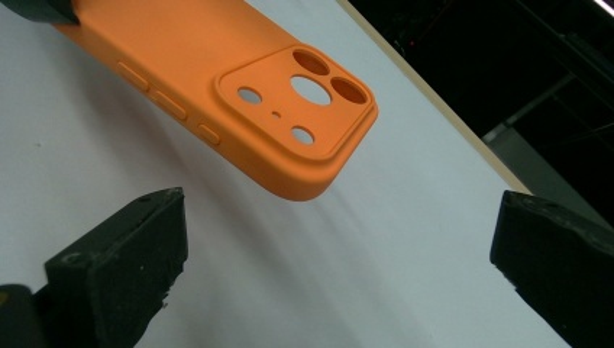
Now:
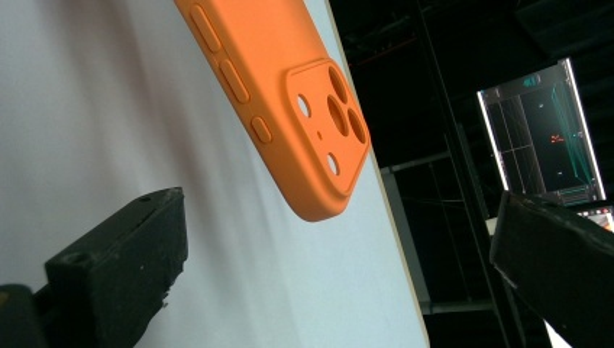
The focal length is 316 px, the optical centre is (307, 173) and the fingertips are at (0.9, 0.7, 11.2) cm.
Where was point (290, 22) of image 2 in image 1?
[231, 32]
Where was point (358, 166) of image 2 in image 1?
[353, 126]
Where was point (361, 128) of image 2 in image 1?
[359, 89]
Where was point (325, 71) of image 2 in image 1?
[286, 56]
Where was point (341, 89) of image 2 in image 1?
[318, 64]
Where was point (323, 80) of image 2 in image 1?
[284, 64]
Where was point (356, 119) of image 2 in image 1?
[349, 83]
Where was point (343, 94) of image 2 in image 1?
[324, 67]
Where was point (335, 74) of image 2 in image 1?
[307, 54]
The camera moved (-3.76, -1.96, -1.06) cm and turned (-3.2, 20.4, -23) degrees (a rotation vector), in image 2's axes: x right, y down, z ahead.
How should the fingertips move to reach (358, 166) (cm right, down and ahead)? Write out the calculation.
Same point in image 1: (353, 126)
Lens distortion: small
Corrected for the turn = (353, 126) rotated by (3.2, -20.4, 23) degrees = (261, 107)
Parallax in x = 261 - 358 = -97 px
Pixels from centre = 261 - 307 = -46 px
Depth = (focal length * move right - pixels from centre * move ahead) / parallax = (316 * (-3.76) - (-46) * (-1.06)) / (-97) = (-1188.16 - 48.76) / (-97) = -1236.92 / (-97) = 12.8 cm
Right of the camera = (x - centre x) * depth / focal length = (358 - 307) * 12.8 / 316 = 2.1 cm
Down from the camera = (y - centre y) * depth / focal length = (166 - 173) * 12.8 / 316 = -0.3 cm
Offset = (right, down, depth) - fingertips = (2.1, -0.3, 12.8) - (0.9, 0.7, 11.2) = (1.2, -1.0, 1.6) cm
If I closed now, would that point be between the fingertips? no
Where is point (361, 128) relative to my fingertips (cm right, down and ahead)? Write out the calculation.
Same point in image 1: (359, 89)
Lens distortion: small
Corrected for the turn = (359, 89) rotated by (3.2, -20.4, 23) degrees = (281, 76)
Parallax in x = 281 - 361 = -80 px
Pixels from centre = 281 - 307 = -26 px
Depth = (focal length * move right - pixels from centre * move ahead) / parallax = (316 * (-3.76) - (-26) * (-1.06)) / (-80) = (-1188.16 - 27.56) / (-80) = -1215.72 / (-80) = 15.2 cm
Right of the camera = (x - centre x) * depth / focal length = (361 - 307) * 15.2 / 316 = 2.6 cm
Down from the camera = (y - centre y) * depth / focal length = (128 - 173) * 15.2 / 316 = -2.2 cm
Offset = (right, down, depth) - fingertips = (2.6, -2.2, 15.2) - (0.9, 0.7, 11.2) = (1.7, -2.9, 4.0) cm
If I closed now, would that point be between the fingertips? no
